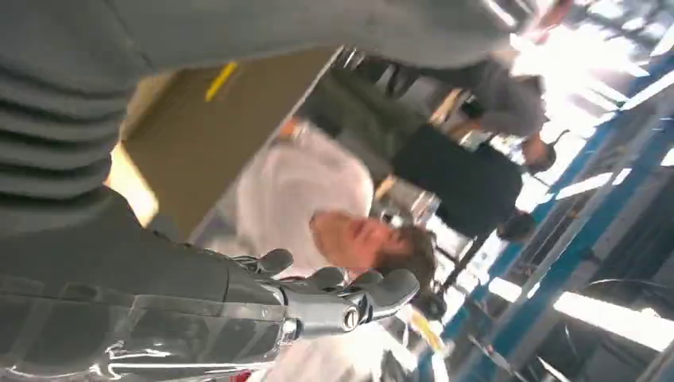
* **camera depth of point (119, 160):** 539 mm.
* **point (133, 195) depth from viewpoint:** 610 mm.
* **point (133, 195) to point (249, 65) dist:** 341 mm.
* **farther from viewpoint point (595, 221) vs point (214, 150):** Point (595, 221).
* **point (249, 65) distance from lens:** 454 mm.
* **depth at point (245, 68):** 456 mm.
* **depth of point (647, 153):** 2318 mm.
